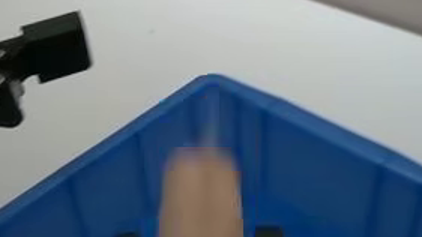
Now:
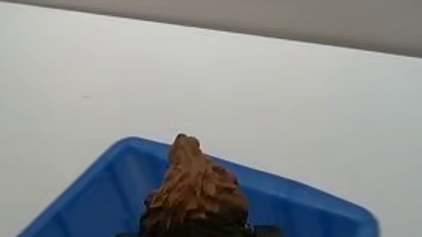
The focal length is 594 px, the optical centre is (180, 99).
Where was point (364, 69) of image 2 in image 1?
out of view
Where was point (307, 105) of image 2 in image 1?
[383, 85]
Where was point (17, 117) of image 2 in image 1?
hidden
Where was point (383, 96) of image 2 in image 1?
out of view
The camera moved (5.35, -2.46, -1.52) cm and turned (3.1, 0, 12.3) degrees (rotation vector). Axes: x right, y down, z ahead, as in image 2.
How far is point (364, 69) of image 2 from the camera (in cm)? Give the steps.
Same point in image 1: out of view, so can't triangulate
Depth by eye: about 49.7 cm
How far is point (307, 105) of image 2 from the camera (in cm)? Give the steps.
Same point in image 1: (383, 85)
Lens distortion: small
Without the rotation = (383, 85) rotated by (-3.1, 0, -12.3) degrees = (378, 74)
Disparity in x = 378 - 307 = 71 px
Pixels from centre = 378 - 180 = 198 px
Depth = (focal length * move right - pixels from centre * move ahead) / disparity = (594 * 5.35 - 198 * (-1.52)) / 71 = (3177.9 - (-300.96)) / 71 = 3478.86 / 71 = 49.0 cm
